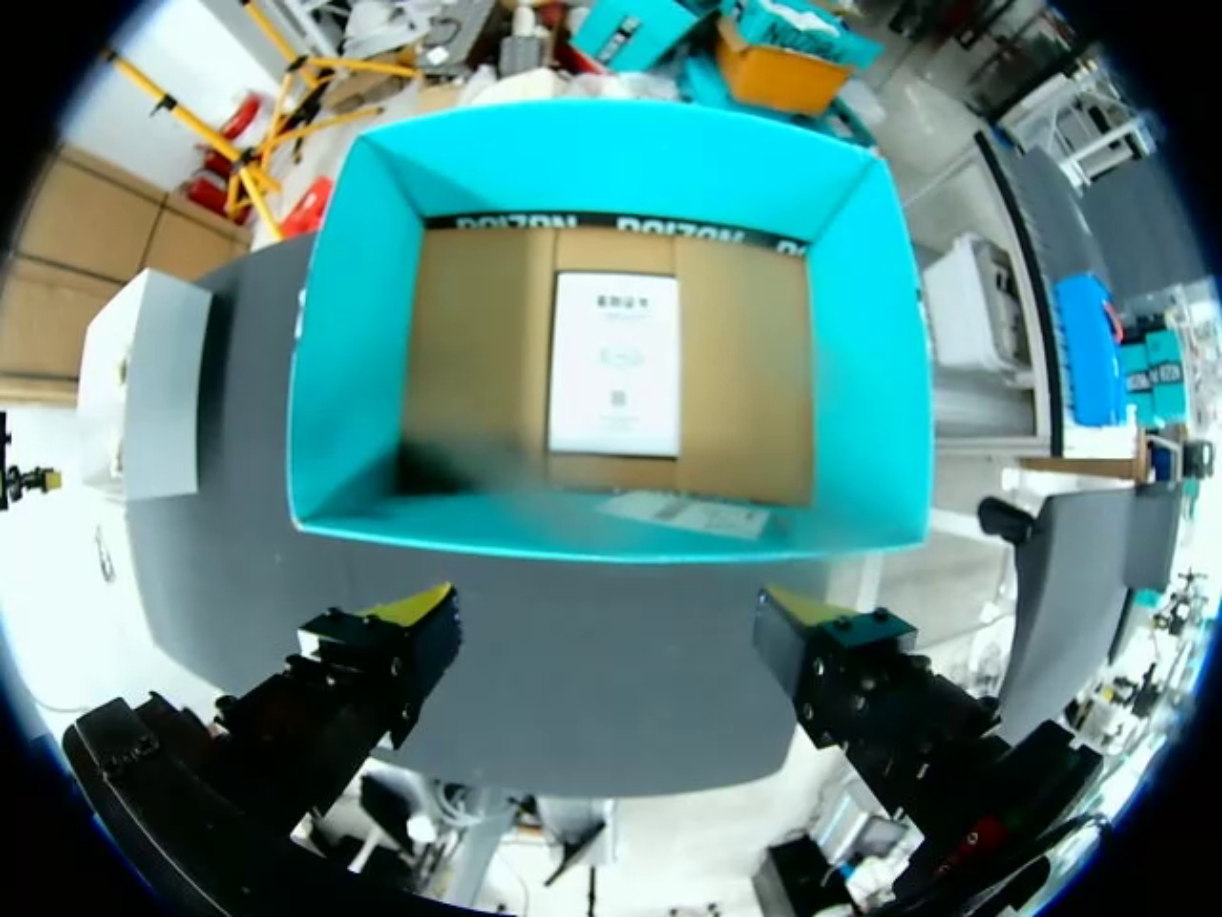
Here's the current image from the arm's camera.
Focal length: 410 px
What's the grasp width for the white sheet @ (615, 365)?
~11.2cm
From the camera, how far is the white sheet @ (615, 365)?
~34.7cm
